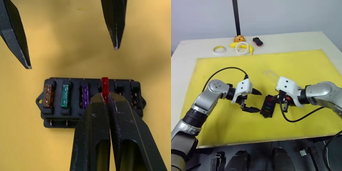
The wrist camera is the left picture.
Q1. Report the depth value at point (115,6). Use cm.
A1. 10.3

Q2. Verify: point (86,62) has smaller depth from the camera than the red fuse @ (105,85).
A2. Nope

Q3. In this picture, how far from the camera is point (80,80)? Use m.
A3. 0.133

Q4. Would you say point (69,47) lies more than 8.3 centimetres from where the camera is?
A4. Yep

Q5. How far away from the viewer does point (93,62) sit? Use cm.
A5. 15.8

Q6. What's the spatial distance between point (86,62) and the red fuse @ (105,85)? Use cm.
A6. 6.0

